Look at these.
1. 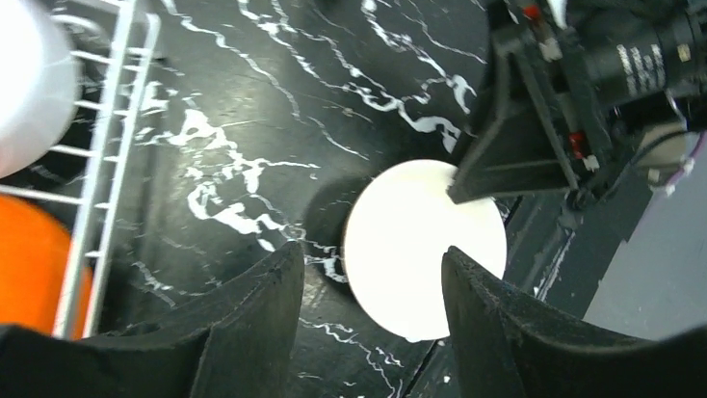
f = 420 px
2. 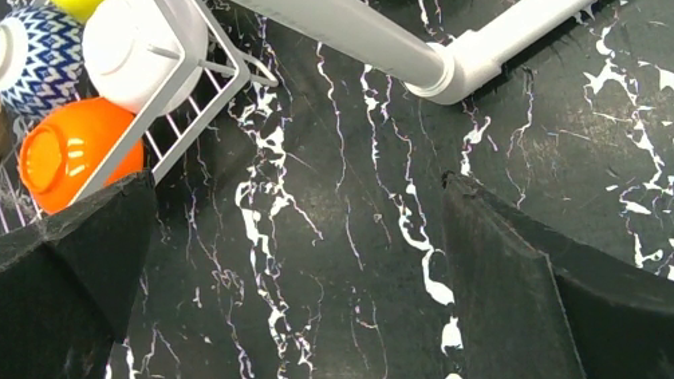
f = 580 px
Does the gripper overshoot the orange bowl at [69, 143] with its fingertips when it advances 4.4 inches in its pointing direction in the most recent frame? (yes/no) no
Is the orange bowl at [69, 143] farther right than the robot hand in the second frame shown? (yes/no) no
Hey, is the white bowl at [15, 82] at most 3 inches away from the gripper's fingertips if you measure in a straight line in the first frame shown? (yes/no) no
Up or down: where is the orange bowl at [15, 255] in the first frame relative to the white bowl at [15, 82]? down
